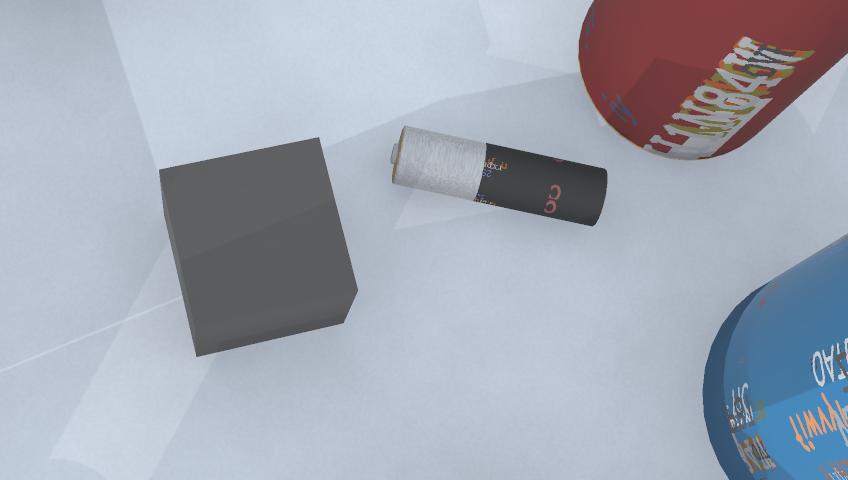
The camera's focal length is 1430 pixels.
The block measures 4 cm across.
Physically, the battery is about 5 cm in length.
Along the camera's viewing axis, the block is 30 cm out.
